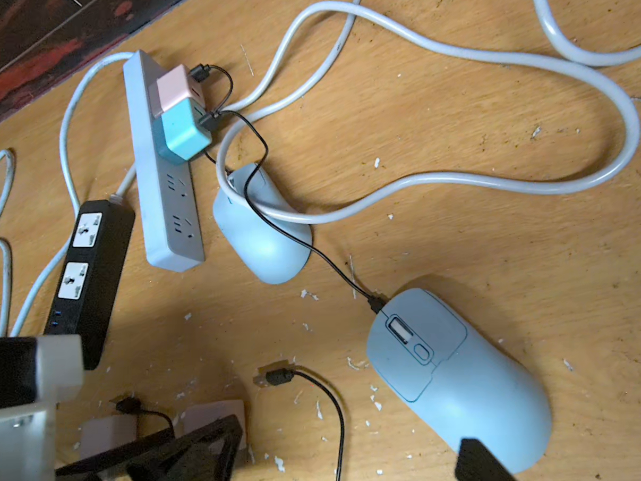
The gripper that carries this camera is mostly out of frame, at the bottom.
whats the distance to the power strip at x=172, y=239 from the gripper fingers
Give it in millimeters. The power strip at x=172, y=239 is 258 millimetres away.
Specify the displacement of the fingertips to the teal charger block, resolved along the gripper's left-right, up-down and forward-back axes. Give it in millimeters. That's 134 millimetres left, 32 millimetres up and 273 millimetres forward.
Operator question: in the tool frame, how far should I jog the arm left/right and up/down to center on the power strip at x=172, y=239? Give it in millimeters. Aligning the claw with the power strip at x=172, y=239 in the end effector's frame takes 137 millimetres left and 35 millimetres down.
